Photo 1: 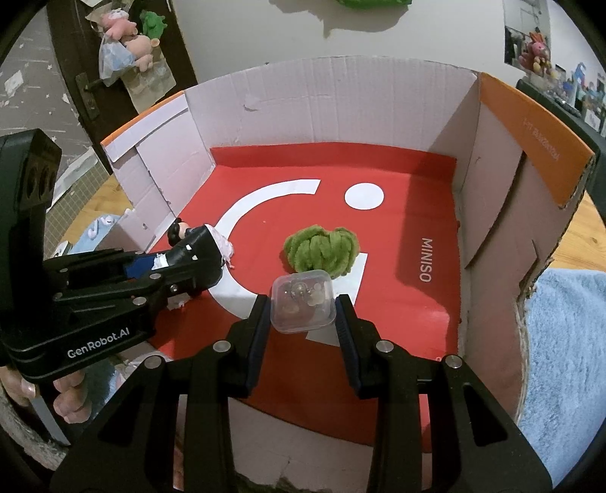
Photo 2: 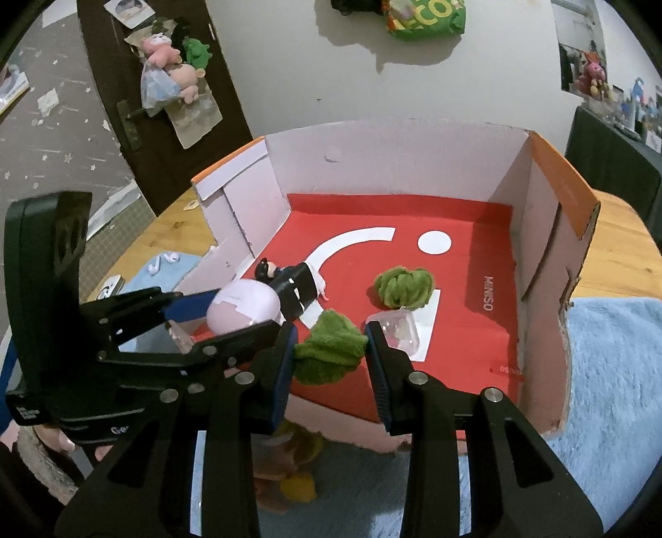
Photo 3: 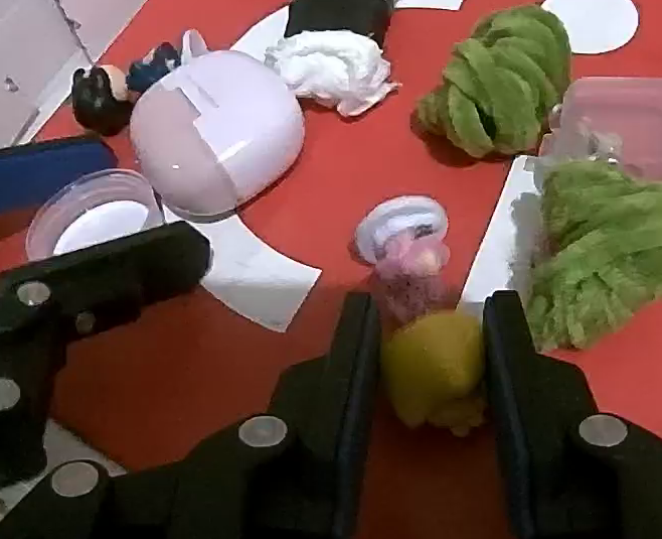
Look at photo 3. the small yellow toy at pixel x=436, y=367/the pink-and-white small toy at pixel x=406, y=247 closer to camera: small yellow toy
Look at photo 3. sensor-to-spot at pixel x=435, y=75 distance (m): 0.174
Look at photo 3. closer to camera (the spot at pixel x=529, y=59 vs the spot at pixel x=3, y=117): spot at pixel x=529, y=59
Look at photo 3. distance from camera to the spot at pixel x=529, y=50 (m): 0.137
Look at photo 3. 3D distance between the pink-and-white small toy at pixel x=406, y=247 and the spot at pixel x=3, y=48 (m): 0.171
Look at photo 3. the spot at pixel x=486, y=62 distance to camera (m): 0.137
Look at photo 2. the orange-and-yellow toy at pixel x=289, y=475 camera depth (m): 0.106
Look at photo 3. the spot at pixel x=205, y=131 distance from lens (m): 0.152
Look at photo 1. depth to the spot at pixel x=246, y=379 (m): 0.066
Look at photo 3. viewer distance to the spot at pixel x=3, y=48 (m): 0.197
